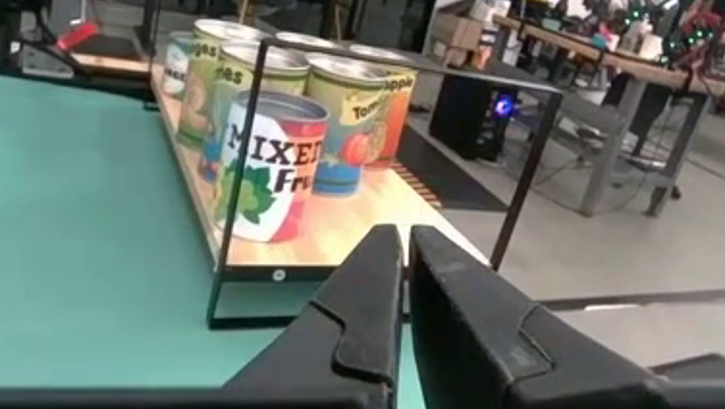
How far apart are the spot at (311, 24) and the spot at (8, 33) in real space, point to point? around 432.0cm
What is the distance between the camera and the spot at (243, 282)? around 35.6cm
Could you work out the distance between the spot at (442, 205) and the spot at (590, 170)? around 104.3cm
How far from the camera would you say the spot at (41, 81) is? around 65.1cm
The spot at (590, 170) vs the spot at (311, 24), which is nearer the lens? the spot at (590, 170)
